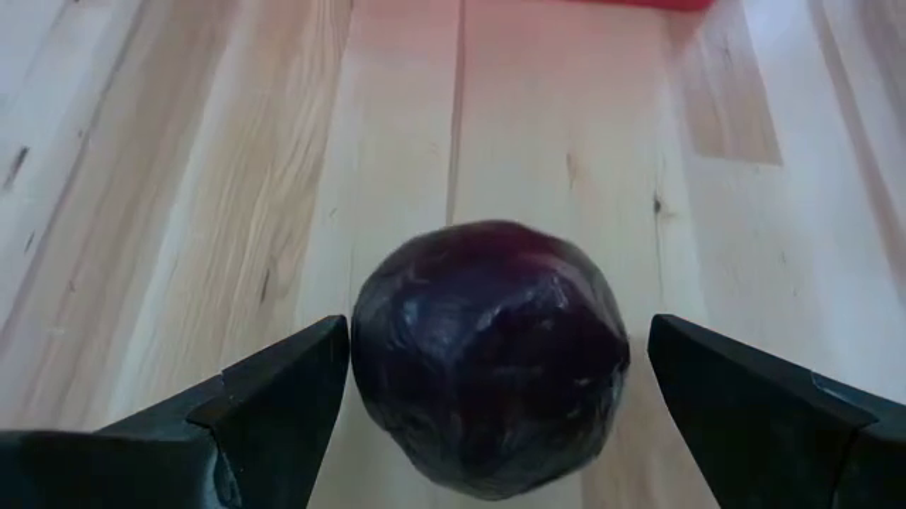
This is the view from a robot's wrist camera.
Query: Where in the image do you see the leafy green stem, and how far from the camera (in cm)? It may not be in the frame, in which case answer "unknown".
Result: unknown
